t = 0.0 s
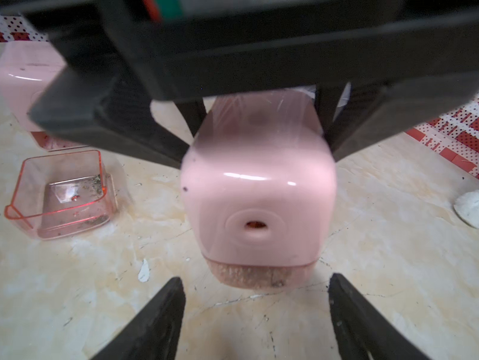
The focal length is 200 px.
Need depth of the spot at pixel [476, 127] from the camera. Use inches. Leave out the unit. 15.5
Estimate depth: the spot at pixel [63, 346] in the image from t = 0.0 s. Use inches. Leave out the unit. 5.2
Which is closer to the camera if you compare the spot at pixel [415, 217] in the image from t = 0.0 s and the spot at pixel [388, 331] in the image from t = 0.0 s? spot at pixel [388, 331] in the image from t = 0.0 s
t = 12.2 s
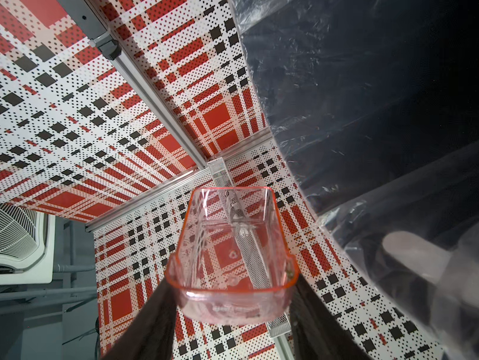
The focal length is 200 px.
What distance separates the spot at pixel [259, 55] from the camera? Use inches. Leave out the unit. 7.2
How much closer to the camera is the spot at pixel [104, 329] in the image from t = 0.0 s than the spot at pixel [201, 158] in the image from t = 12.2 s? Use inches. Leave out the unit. 20.9
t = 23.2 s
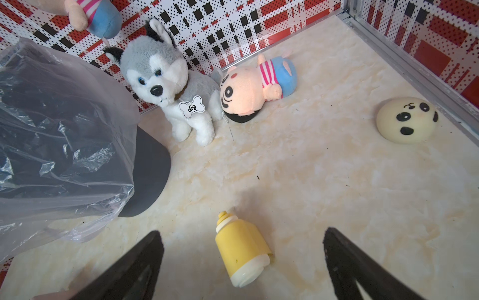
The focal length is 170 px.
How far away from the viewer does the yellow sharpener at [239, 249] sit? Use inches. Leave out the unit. 8.2
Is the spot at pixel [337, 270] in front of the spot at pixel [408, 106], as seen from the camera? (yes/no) Yes.
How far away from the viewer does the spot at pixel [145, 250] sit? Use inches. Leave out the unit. 3.2
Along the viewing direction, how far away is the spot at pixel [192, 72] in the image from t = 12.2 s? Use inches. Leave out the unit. 18.0
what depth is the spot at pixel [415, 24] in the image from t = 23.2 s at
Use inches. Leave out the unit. 13.1
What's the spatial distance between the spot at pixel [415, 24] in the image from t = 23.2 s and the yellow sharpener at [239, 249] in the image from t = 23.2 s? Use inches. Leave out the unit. 19.9
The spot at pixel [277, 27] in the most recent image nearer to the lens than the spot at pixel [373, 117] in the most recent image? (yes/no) No.
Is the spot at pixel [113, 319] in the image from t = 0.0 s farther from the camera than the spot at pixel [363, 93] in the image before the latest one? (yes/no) No.
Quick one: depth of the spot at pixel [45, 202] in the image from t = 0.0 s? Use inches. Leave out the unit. 7.3
